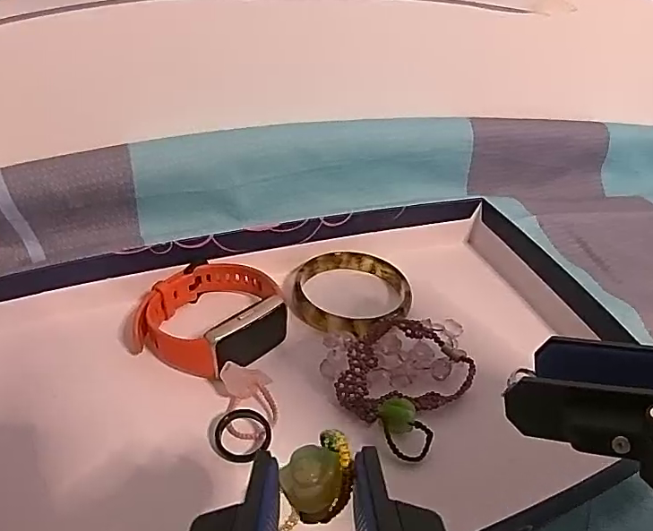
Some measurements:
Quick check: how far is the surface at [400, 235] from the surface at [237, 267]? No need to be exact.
10 cm
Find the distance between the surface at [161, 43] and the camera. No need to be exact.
31 cm
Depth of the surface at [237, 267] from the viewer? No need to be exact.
28 cm
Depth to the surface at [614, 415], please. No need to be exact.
13 cm
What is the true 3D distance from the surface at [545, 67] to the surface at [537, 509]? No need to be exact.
39 cm
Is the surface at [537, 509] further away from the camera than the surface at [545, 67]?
Nope
